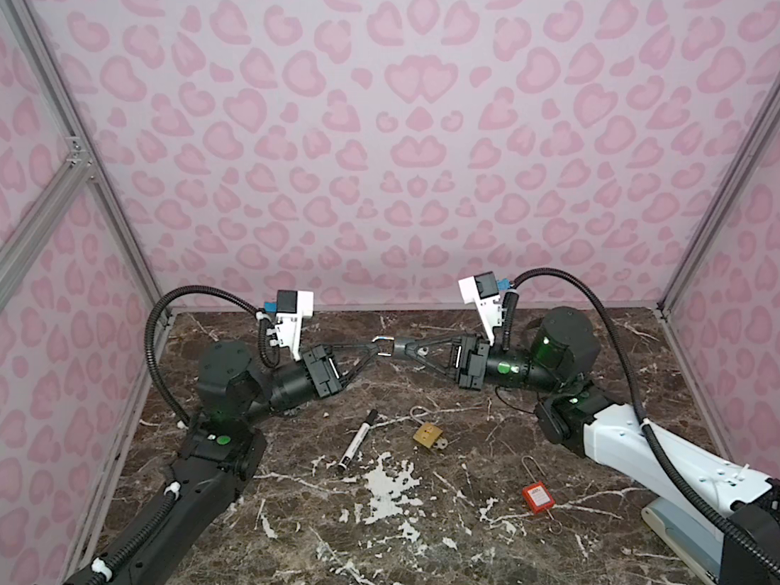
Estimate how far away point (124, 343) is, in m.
1.127
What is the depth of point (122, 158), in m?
0.978
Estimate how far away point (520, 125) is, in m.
0.948
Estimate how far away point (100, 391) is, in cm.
103.3
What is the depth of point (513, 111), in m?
0.934
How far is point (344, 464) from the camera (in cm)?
96.5
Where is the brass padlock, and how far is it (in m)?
(428, 434), 1.001 m
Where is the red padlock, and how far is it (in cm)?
(537, 496), 92.0 cm
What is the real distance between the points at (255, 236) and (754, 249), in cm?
97.5
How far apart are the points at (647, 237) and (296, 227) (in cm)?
74.2
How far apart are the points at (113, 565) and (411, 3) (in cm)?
84.3
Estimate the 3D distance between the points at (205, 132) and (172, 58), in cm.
12.4
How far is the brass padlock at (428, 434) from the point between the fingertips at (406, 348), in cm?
34.5
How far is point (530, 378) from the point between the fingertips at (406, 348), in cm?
16.2
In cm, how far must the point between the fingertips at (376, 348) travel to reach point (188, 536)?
31.5
